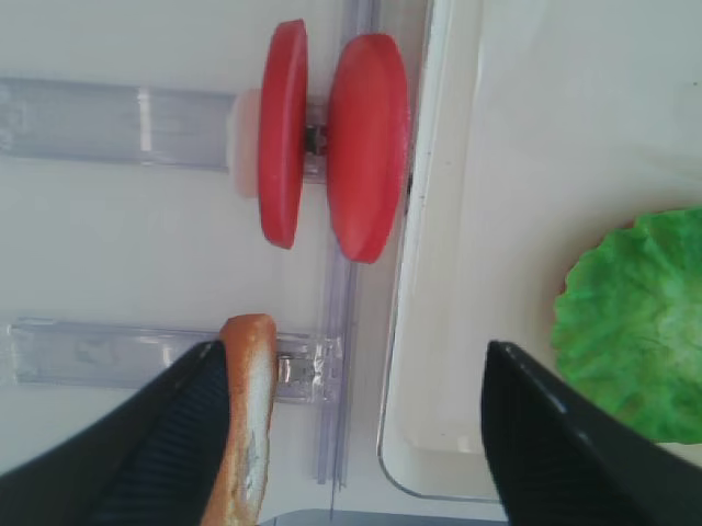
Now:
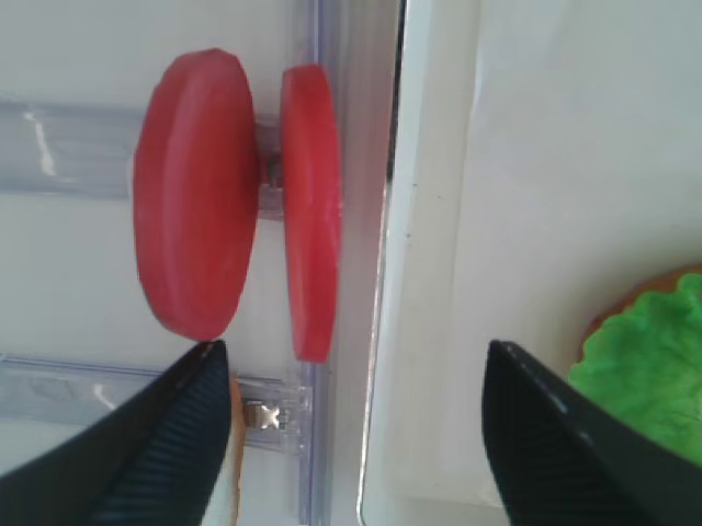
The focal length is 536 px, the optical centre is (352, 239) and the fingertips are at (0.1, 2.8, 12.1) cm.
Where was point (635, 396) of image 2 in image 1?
[609, 323]
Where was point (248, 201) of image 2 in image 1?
[300, 166]
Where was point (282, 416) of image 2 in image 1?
[309, 369]
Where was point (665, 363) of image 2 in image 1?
[630, 292]
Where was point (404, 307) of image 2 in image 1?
[420, 262]
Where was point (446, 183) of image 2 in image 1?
[455, 151]
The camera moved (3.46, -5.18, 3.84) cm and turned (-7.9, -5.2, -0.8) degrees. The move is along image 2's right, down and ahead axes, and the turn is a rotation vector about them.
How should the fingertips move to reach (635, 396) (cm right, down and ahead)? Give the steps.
In image 1: (609, 323)
Lens distortion: small
Without the rotation = (609, 323) rotated by (7.9, 5.2, 0.8) degrees = (667, 255)
Shift in y = 255 - 396 = -141 px
Pixels from centre = 255 - 239 = 16 px
Depth = (focal length · move down - pixels from centre · move ahead) / shift = (536 · (-5.18) - 16 · 3.84) / (-141) = (-2776.48 - 61.44) / (-141) = -2837.92 / (-141) = 20.1 cm
Right of the camera = (x - centre x) · depth / focal length = (635 - 352) · 20.1 / 536 = 10.6 cm
Down from the camera = (y - centre y) · depth / focal length = (396 - 239) · 20.1 / 536 = 5.9 cm
From the fingertips = (right, down, depth) - fingertips = (10.6, 5.9, 20.1) - (0.1, 2.8, 12.1) = (10.5, 3.1, 8.0) cm
Between the fingers? no
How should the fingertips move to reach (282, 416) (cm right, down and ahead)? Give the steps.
In image 1: (309, 369)
Lens distortion: small
Without the rotation = (309, 369) rotated by (7.9, 5.2, 0.8) degrees = (357, 292)
Shift in y = 292 - 416 = -124 px
Pixels from centre = 292 - 239 = 53 px
Depth = (focal length · move down - pixels from centre · move ahead) / shift = (536 · (-5.18) - 53 · 3.84) / (-124) = (-2776.48 - 203.52) / (-124) = -2980 / (-124) = 24.0 cm
Right of the camera = (x - centre x) · depth / focal length = (282 - 352) · 24.0 / 536 = -3.1 cm
Down from the camera = (y - centre y) · depth / focal length = (416 - 239) · 24.0 / 536 = 7.9 cm
From the fingertips = (right, down, depth) - fingertips = (-3.1, 7.9, 24.0) - (0.1, 2.8, 12.1) = (-3.2, 5.1, 11.9) cm
Between the fingers? no
